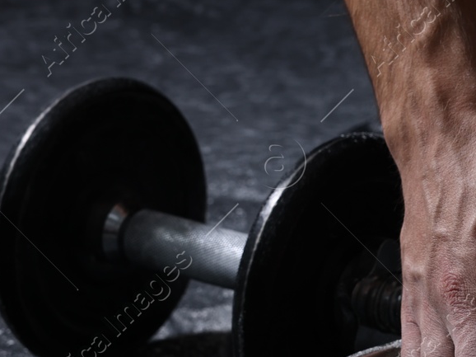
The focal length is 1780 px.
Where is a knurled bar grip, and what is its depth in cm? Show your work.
Pixel: (179, 239)
Endpoints: (122, 230), (240, 260)
Apparent size = √((240 − 122)² + (260 − 230)²) = 122 px
Real size ≈ 6.6 cm
Depth = focal length × real size ÷ apparent size = 1780 × 6.6 ÷ 122 = 96.3 cm
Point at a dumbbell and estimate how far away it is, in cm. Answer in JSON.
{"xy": [151, 226], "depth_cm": 97.7}
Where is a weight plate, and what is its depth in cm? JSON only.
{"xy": [72, 218], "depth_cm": 98.2}
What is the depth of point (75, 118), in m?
0.96
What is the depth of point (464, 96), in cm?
80.6
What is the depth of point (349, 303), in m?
0.91
